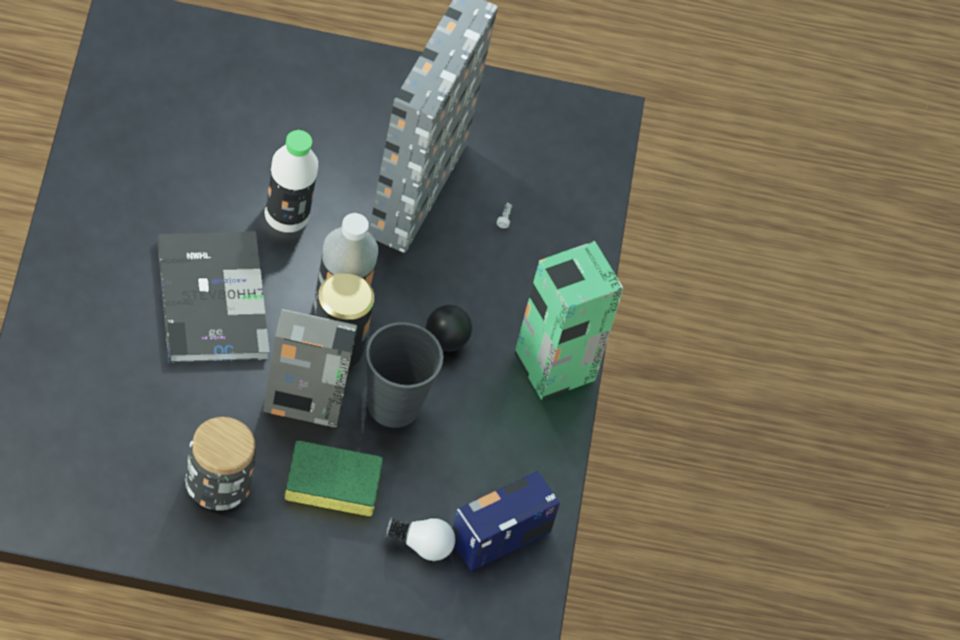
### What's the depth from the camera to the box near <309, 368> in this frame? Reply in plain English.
Seen from the camera, the box near <309, 368> lies at a depth of 13.5ft.

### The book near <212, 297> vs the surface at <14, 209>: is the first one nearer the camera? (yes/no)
Yes.

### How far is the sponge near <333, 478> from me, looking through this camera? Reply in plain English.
The sponge near <333, 478> lies at roughly 13.6ft from the camera.

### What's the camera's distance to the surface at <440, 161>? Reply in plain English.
The depth of the surface at <440, 161> is 14.2ft.

